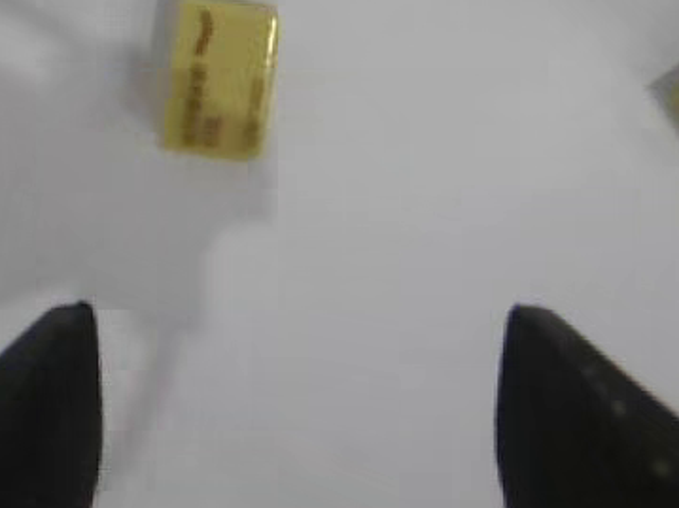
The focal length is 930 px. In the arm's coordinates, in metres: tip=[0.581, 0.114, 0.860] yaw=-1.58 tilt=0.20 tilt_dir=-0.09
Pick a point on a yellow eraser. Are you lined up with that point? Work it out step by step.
Yellow eraser: pixel (226, 40)
Spot straight below the gripper: (285, 210)
Offset right in the picture ≈ -0.011 m
Offset up in the picture ≈ 0.037 m
Picture right, in the arm's axes = (cos(yaw), sin(yaw)) = (cos(-1.58), sin(-1.58)) = (-0.009, -1.000)
Picture up, in the arm's axes = (-sin(yaw), cos(yaw)) = (1.000, -0.009)
Move = offset right × picture right + offset up × picture up = -0.011 × (-0.009, -1.000) + 0.037 × (1.000, -0.009) = (0.037, 0.011) m
Target = tip + move = (0.581, 0.114) + (0.037, 0.011) = (0.618, 0.125) m
Distance to move = √(0.037² + 0.011²) = 0.039 m
Lined up (within 0.02 m)? 0.039 ≥ 0.02, so no
